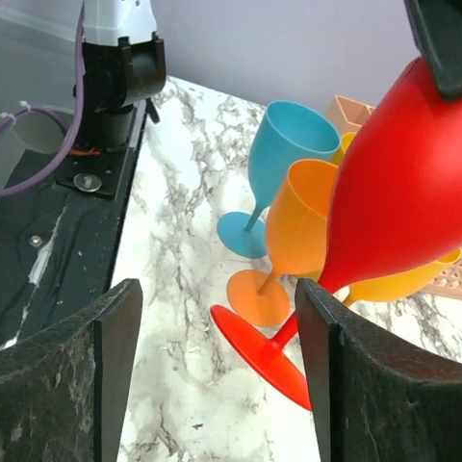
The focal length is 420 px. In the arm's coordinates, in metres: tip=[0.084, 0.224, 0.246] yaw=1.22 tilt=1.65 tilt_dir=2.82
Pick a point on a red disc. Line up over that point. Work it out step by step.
Red disc: at (257, 348)
Going straight down, the gripper lands: below the image
Error right in the image ≈ 0.036 m
Error up in the image ≈ 0.010 m
Image right, in the arm's axes = (cos(yaw), sin(yaw)) = (cos(1.22), sin(1.22)) = (0.344, 0.939)
Image up, in the arm's axes = (-sin(yaw), cos(yaw)) = (-0.939, 0.344)
Move = error right * image right + error up * image up = 0.036 * (0.344, 0.939) + 0.010 * (-0.939, 0.344) = (0.003, 0.037) m
Target = tip + move = (0.084, 0.224) + (0.003, 0.037) = (0.087, 0.261) m
Length of the move = sqrt(0.003^2 + 0.037^2) = 0.037 m
Already lined up (within 0.02 m)? 0.037 >= 0.02, so no
